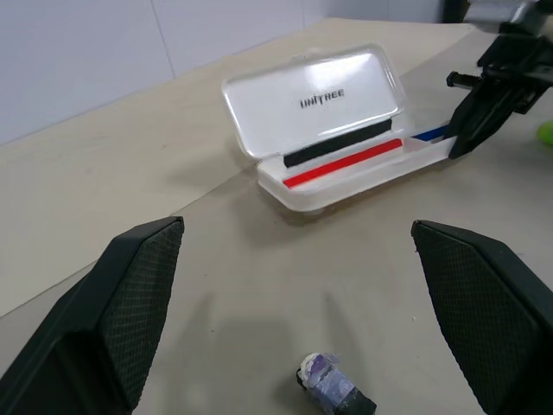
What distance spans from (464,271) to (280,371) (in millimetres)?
128

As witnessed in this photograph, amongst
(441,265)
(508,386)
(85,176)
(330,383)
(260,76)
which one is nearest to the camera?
(508,386)

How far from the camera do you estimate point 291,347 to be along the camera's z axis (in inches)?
7.30

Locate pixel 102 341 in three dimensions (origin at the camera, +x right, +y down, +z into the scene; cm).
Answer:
(-2.9, 2.2, 5.7)

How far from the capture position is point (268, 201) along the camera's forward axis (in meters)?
0.286

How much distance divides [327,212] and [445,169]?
0.108m

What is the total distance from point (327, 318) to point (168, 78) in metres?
0.580

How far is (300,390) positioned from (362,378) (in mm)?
31

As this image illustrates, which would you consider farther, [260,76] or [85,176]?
[85,176]

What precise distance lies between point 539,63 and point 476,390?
0.272 meters

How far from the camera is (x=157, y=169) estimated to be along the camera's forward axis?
368mm

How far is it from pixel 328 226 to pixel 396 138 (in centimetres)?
12.3

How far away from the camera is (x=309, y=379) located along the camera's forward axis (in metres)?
0.150

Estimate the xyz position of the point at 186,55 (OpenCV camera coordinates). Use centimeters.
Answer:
(-16.9, -29.0, 63.6)

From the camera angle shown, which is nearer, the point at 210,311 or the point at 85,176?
the point at 210,311

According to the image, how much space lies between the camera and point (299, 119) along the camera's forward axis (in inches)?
11.67

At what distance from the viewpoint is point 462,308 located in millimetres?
78

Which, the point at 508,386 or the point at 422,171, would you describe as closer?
the point at 508,386

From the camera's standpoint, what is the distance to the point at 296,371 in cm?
17.4

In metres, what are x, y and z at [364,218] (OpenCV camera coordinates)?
(0.066, 0.007, 0.255)

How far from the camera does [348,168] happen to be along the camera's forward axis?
0.954ft

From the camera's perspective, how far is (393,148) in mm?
307

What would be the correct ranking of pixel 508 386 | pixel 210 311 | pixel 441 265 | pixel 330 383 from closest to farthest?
pixel 508 386
pixel 441 265
pixel 330 383
pixel 210 311
